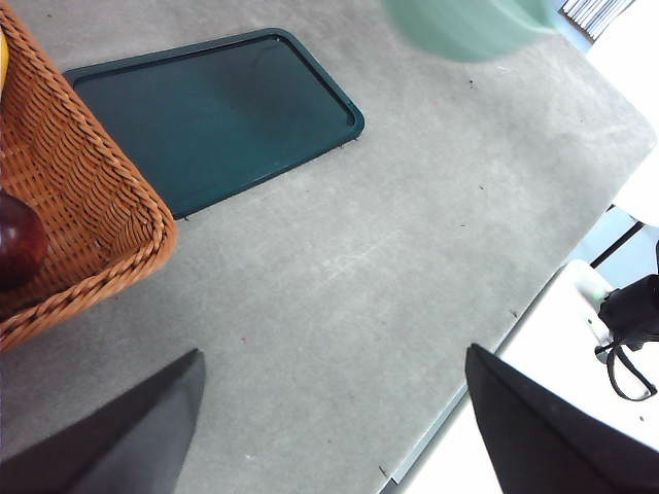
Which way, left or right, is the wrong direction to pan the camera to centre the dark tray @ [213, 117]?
right
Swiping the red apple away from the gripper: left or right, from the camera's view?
left
